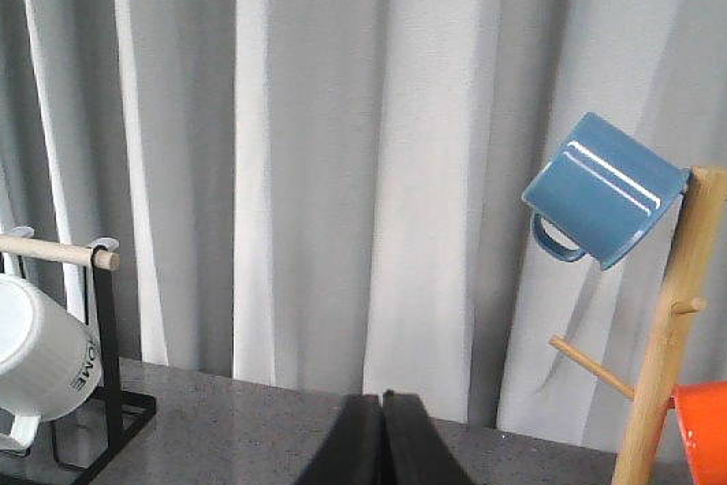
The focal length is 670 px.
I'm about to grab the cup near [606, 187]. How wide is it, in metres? Approx. 0.065 m.
